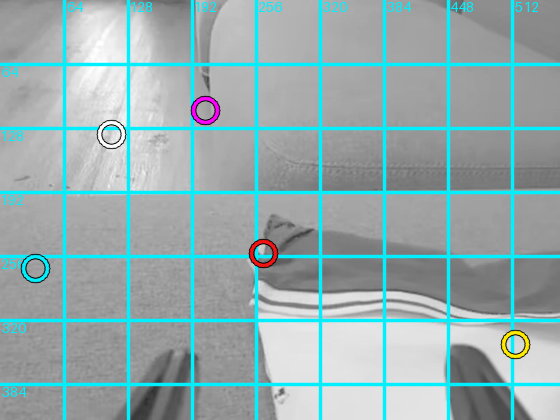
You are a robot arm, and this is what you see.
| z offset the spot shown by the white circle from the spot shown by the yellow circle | 56 in |
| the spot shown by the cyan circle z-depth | 13 in |
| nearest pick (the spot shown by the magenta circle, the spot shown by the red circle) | The spot shown by the red circle |
